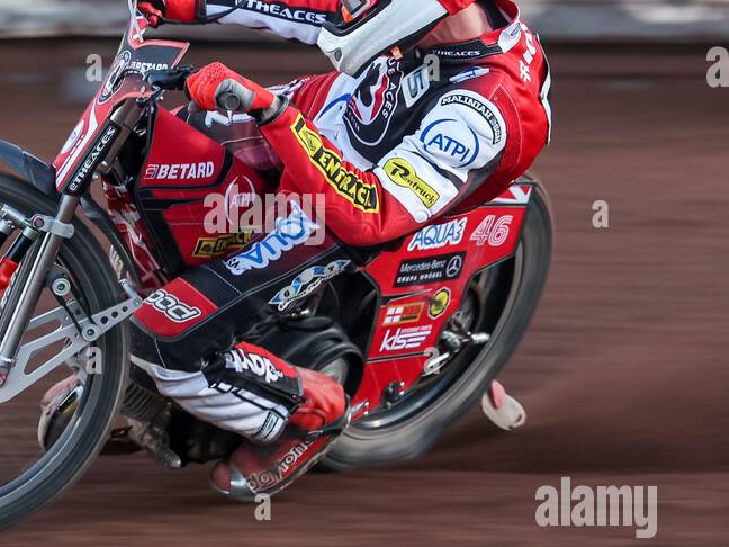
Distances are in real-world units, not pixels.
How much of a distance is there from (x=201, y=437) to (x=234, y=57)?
8272 mm

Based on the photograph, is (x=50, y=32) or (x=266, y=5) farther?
(x=50, y=32)

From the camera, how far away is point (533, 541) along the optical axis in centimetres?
1015

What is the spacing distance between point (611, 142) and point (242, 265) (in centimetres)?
790

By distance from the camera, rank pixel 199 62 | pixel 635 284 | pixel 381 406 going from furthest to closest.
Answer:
1. pixel 199 62
2. pixel 635 284
3. pixel 381 406

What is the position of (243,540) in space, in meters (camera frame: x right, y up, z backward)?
(-0.34, -0.74, -9.94)

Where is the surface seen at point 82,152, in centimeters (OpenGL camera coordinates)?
(-72, 31, -915)

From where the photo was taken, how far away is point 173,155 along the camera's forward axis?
961cm

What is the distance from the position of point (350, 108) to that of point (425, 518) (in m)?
1.26

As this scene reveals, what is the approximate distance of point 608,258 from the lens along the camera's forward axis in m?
15.1

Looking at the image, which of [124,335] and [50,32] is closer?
[124,335]

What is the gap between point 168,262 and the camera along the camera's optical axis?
988 cm

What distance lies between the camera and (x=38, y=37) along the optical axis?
714 inches

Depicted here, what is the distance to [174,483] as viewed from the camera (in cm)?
1076

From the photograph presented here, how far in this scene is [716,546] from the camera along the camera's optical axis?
33.5ft

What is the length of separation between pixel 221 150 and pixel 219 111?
0.10m

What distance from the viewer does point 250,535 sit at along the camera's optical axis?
1003 cm

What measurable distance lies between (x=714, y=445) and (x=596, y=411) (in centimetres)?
54

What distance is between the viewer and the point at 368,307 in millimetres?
10466

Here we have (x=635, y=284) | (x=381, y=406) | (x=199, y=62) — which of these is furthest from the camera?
(x=199, y=62)

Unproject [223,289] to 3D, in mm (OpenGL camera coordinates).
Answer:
(-382, -44, -9681)

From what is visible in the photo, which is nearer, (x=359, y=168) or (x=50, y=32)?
(x=359, y=168)

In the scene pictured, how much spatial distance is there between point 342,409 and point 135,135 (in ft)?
3.76
